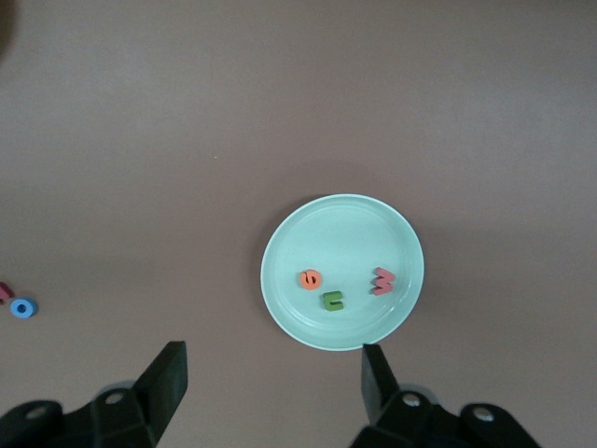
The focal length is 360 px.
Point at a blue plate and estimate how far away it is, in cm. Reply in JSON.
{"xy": [342, 237], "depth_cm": 44.3}
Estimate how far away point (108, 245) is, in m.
0.430
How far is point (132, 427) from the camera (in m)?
0.094
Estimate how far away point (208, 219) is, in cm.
43.2
